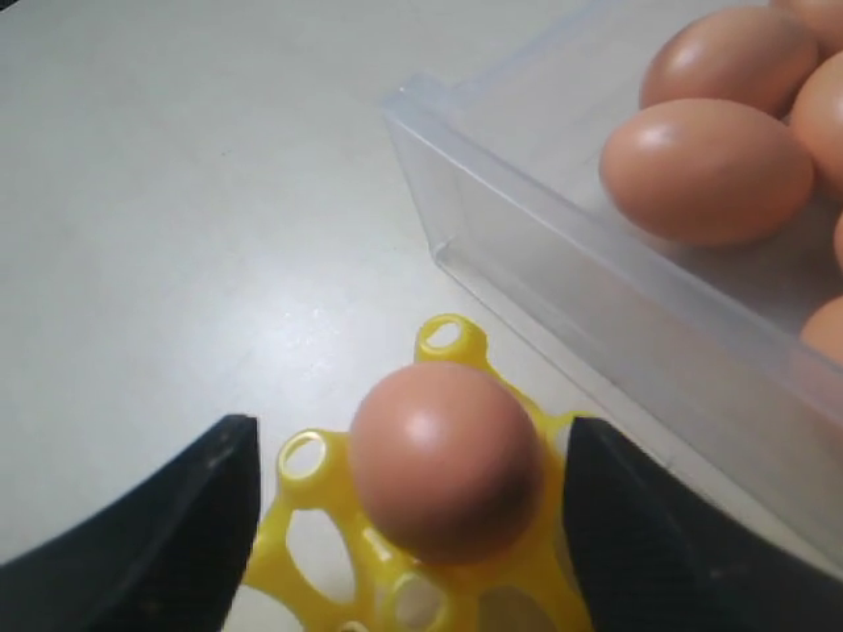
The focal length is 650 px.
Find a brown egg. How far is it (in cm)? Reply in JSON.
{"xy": [443, 444], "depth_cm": 12.4}
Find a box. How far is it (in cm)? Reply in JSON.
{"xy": [692, 332], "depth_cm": 13.2}
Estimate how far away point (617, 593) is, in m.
0.096
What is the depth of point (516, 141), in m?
0.276
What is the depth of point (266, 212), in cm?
29.8
